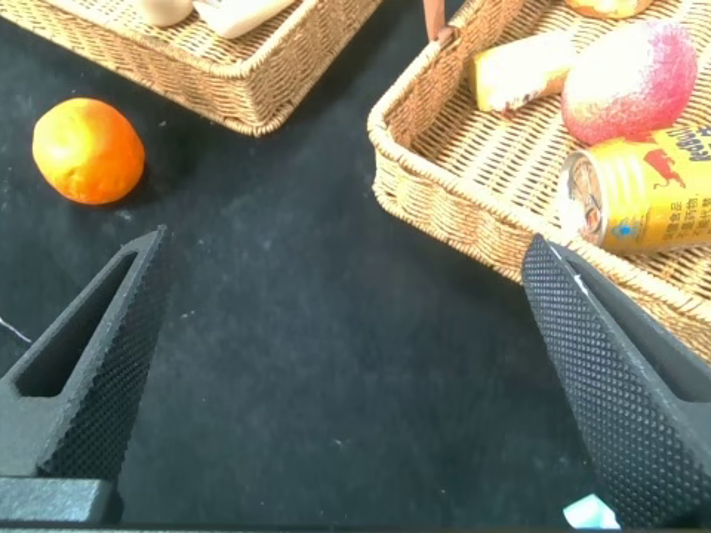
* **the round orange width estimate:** 7 centimeters
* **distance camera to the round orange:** 33 centimeters
